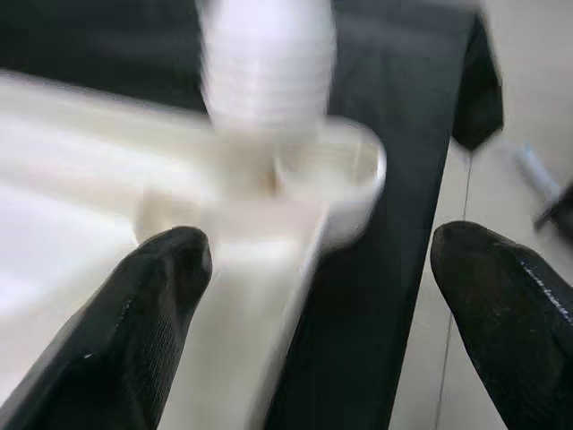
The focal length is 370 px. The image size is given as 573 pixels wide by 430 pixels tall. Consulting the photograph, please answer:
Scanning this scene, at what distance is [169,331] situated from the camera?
0.239ft

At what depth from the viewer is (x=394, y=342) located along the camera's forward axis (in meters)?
0.159

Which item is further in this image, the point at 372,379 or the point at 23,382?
the point at 372,379

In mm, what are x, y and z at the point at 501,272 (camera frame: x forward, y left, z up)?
(73, -43, -12)

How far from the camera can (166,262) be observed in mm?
76

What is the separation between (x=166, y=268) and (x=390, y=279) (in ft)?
0.442

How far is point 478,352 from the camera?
0.079 m

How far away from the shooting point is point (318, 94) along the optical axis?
0.165m

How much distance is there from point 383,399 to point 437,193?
0.465 feet

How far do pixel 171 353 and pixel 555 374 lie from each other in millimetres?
70

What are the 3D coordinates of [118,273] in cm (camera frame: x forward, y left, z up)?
(7.0, 3.3, -1.1)

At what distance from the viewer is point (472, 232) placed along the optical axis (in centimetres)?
9.0

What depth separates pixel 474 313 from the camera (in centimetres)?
8.1

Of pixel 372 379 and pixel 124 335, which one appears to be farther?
pixel 372 379

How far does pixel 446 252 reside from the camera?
0.314 ft

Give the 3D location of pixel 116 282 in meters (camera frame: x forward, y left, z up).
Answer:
(0.067, 0.032, -0.012)

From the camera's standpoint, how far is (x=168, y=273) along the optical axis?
7.6cm

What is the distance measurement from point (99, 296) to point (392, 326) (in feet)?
0.437

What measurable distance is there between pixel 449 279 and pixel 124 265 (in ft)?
0.251

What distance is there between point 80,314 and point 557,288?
0.083 metres

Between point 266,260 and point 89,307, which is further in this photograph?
point 266,260
